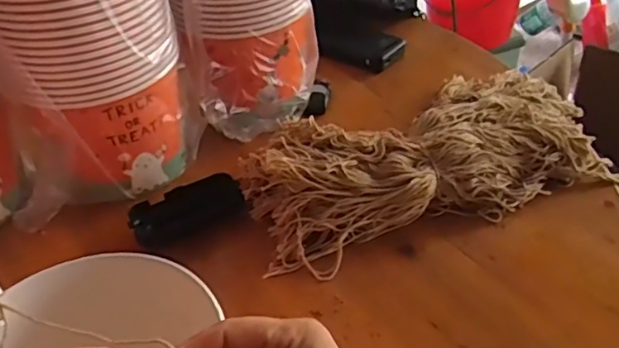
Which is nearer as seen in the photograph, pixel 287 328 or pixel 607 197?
pixel 287 328

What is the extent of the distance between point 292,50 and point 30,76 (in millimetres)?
276

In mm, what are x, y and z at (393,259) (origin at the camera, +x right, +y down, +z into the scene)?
(79, 80, 543)

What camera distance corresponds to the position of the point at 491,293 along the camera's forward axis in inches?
20.01

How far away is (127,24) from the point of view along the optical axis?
0.515 meters

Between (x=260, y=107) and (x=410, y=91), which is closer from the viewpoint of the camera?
(x=260, y=107)

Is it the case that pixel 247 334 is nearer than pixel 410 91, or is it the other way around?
pixel 247 334

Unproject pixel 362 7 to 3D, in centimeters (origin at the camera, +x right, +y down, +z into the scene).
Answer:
(7.8, -24.8, 86.3)

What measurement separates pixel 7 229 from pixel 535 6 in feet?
6.792

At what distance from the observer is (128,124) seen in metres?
0.579

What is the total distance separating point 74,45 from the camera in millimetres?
513

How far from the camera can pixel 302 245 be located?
0.552 m

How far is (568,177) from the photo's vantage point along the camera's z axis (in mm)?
604

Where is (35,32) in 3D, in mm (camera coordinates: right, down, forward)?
(-230, -119, 505)

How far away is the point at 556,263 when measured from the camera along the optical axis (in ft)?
1.738

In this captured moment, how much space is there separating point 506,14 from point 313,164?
1280 mm

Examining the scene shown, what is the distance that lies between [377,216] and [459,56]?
380 mm

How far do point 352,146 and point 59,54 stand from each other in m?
0.276

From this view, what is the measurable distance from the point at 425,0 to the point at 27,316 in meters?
1.504

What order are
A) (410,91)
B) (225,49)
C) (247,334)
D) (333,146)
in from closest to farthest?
(247,334) → (333,146) → (225,49) → (410,91)

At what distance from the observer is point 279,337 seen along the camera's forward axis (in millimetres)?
284

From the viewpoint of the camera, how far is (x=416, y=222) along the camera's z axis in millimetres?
584

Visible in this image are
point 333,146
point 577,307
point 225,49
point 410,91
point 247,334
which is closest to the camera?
point 247,334
